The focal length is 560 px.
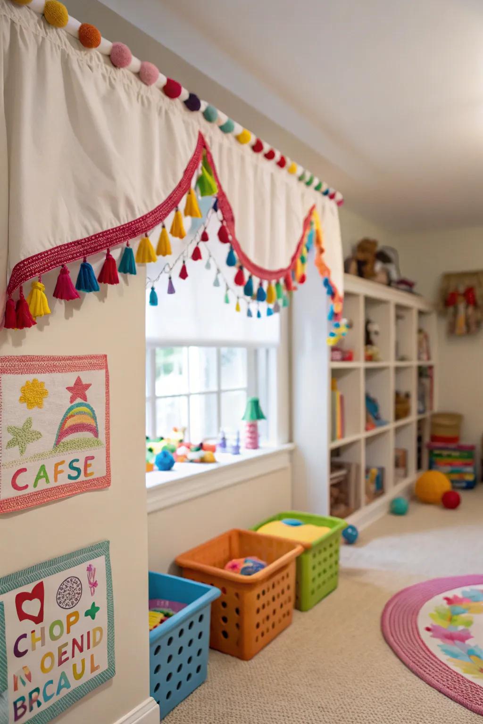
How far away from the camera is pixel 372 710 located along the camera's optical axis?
1.71 metres

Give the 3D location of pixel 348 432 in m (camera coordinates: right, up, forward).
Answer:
(0.67, -0.44, 3.46)

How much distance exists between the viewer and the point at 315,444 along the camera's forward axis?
311 cm

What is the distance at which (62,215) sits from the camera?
1.33 m

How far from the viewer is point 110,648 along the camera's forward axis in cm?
150

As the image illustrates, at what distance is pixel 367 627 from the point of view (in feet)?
7.32

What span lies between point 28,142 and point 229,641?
5.72 ft

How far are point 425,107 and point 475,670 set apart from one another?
221cm

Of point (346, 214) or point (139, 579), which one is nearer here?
point (139, 579)

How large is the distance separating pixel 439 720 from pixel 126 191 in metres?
1.78

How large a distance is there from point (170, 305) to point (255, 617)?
4.11 ft

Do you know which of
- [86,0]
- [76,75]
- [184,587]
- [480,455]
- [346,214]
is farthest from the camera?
[480,455]

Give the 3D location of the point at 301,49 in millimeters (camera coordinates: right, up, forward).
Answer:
(207, 1086, 1932)

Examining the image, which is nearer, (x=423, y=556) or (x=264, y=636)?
(x=264, y=636)

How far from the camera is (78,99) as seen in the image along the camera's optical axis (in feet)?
4.56

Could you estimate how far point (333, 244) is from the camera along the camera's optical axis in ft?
9.35

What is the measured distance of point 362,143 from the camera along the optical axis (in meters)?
2.76

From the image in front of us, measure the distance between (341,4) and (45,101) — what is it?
980mm

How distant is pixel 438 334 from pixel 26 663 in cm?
444

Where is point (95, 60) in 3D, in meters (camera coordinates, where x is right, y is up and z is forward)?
(-0.38, 0.79, 1.45)

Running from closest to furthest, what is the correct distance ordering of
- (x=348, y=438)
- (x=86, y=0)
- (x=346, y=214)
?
1. (x=86, y=0)
2. (x=348, y=438)
3. (x=346, y=214)

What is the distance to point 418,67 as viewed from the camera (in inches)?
81.4

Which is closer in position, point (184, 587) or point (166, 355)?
point (184, 587)
